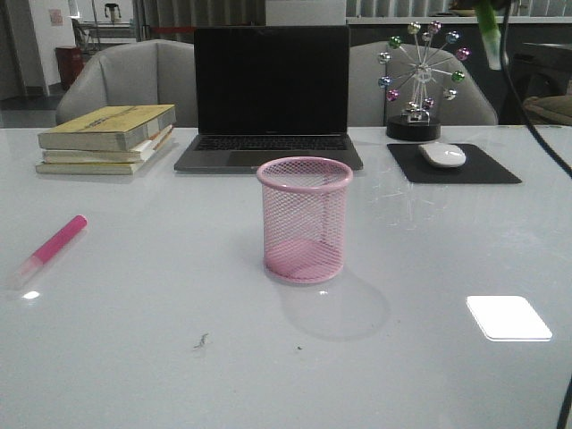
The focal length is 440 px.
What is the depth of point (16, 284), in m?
0.410
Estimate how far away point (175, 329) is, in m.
0.357
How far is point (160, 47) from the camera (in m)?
1.257
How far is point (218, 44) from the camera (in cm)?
85.2
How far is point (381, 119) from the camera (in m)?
1.136
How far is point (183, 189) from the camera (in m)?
0.636
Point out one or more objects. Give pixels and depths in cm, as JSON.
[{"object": "pink highlighter pen", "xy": [56, 242], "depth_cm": 46.1}, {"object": "ferris wheel desk toy", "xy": [434, 56], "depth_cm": 111.1}, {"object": "white computer mouse", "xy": [443, 155], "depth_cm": 69.2}, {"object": "olive cushion seat", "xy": [549, 110], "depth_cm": 158.6}, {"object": "middle cream book", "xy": [138, 152], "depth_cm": 69.6}, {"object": "dark grey laptop", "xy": [263, 93], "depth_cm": 87.1}]
